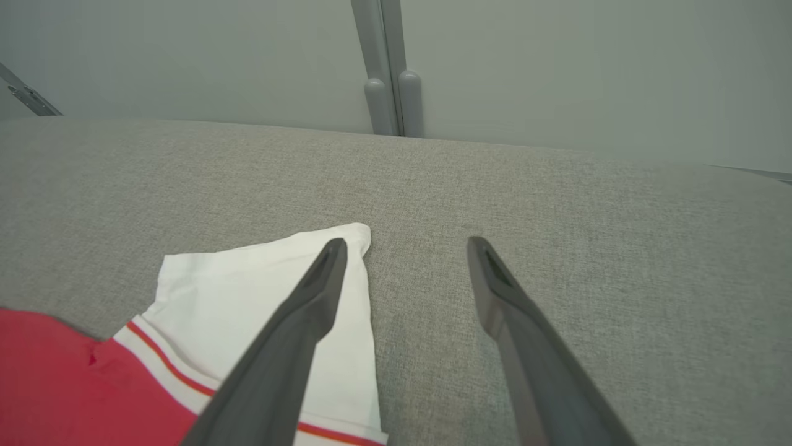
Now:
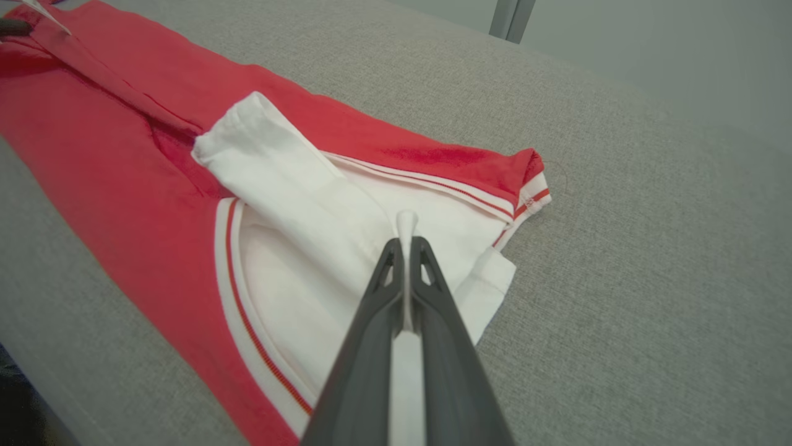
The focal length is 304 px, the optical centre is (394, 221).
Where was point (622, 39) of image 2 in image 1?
[518, 33]
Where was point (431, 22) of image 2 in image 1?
[239, 182]
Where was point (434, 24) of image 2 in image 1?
[244, 184]
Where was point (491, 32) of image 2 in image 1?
[368, 70]
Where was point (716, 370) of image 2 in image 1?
out of view
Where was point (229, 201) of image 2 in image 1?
moved
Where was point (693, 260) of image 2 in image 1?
out of view
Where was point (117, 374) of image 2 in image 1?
out of view
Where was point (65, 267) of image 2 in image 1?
out of view
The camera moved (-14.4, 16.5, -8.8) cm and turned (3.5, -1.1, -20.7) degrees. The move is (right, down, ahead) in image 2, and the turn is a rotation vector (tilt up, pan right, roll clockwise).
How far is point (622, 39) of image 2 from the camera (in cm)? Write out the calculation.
Same point in image 1: (518, 33)
Lens distortion: too large to triangulate
Depth ~ 52.2 cm
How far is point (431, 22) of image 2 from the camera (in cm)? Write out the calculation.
Same point in image 1: (239, 182)
Lens distortion: small
Without the rotation = (239, 182) rotated by (-3.5, 1.1, 20.7) degrees = (268, 151)
Parallax in x = 268 - 431 = -163 px
Pixels from centre = 268 - 394 = -126 px
Depth = (focal length * move right - pixels from centre * move ahead) / parallax = (304 * (-14.4) - (-126) * (-8.8)) / (-163) = (-4377.6 - 1108.8) / (-163) = -5486.4 / (-163) = 33.7 cm
